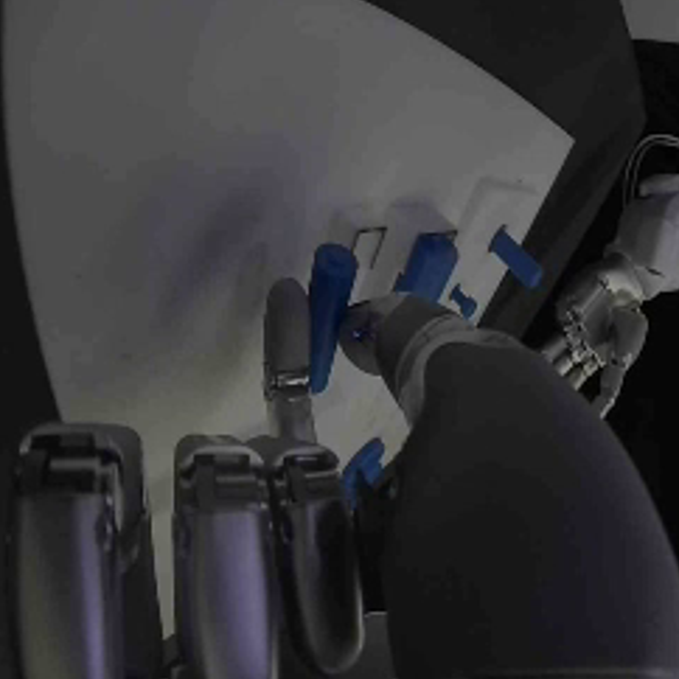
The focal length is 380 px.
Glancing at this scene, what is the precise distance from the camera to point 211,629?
6.0cm

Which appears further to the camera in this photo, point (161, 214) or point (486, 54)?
point (486, 54)

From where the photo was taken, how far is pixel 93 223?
0.090m

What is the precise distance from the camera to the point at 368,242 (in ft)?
0.593

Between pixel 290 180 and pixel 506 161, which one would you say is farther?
pixel 506 161

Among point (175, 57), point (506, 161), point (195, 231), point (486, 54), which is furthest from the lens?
point (506, 161)

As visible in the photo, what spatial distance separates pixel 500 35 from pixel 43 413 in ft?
0.760

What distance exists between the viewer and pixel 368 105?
0.132 meters

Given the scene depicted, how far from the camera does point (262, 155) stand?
0.116 m

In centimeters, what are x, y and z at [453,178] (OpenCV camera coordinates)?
(6.1, -7.2, 19.8)

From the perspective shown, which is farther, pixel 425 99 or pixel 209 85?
pixel 425 99

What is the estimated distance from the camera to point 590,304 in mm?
373

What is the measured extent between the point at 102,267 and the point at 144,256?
0.013 meters

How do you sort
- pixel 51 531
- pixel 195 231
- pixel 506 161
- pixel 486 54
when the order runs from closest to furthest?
pixel 51 531 < pixel 195 231 < pixel 486 54 < pixel 506 161

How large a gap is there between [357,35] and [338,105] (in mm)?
20

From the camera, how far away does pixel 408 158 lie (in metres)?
0.165

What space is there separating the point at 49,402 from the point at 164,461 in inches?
2.66

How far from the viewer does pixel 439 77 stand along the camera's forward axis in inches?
5.75

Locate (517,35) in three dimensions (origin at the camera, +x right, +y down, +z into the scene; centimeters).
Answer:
(8.9, -13.0, 16.4)

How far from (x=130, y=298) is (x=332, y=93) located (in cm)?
8.4

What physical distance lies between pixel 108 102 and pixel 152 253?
41 mm

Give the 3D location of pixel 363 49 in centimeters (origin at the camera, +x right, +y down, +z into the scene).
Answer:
(0.7, -7.8, 11.5)

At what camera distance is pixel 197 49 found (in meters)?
0.083
